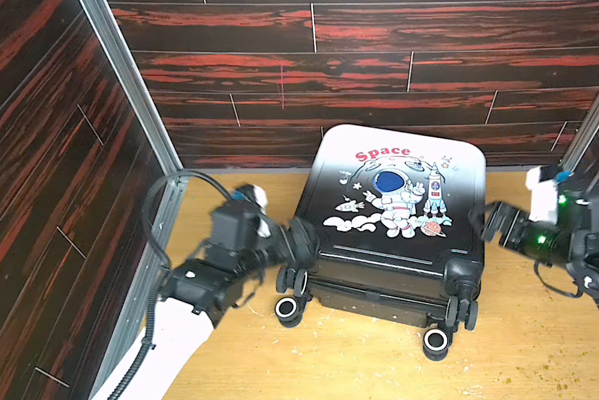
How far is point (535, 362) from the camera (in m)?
0.877
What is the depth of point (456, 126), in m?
1.131
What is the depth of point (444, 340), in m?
0.850
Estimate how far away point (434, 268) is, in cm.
74.9
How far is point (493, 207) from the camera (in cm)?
62.9
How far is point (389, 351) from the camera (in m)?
0.889
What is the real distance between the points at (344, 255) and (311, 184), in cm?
20.2
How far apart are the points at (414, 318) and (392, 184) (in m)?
0.307
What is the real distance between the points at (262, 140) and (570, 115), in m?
0.849
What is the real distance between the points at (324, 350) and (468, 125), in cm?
69.7
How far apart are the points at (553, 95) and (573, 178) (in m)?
0.331
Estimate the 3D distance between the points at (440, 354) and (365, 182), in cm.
39.6
